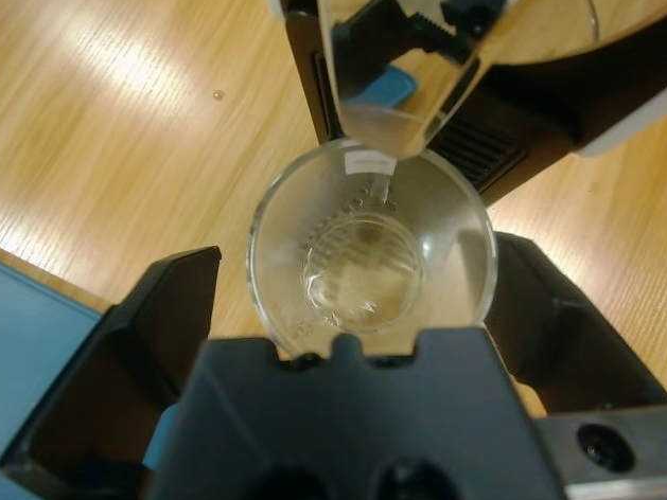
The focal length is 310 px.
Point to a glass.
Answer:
(372, 262)

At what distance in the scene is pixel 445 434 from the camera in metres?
0.04

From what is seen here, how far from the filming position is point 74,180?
21.8 cm

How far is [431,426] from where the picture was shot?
4.2 centimetres

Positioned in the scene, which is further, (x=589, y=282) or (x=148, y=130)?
(x=148, y=130)

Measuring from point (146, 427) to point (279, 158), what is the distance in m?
0.17

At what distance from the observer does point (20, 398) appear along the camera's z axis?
0.19 meters

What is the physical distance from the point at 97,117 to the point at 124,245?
0.312 feet

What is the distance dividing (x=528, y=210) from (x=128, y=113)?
274mm

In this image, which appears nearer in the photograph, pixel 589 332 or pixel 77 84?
pixel 589 332

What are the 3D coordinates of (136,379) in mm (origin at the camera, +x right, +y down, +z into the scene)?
(-48, 32, 76)

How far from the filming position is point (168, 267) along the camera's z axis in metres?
0.09

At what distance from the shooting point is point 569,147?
8.1 centimetres

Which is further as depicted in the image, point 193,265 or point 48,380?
point 48,380

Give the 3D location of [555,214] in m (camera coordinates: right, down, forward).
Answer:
(0.140, -0.022, 0.198)

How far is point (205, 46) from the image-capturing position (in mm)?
230

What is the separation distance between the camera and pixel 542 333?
7.5 centimetres

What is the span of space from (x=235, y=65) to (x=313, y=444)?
24.9 centimetres
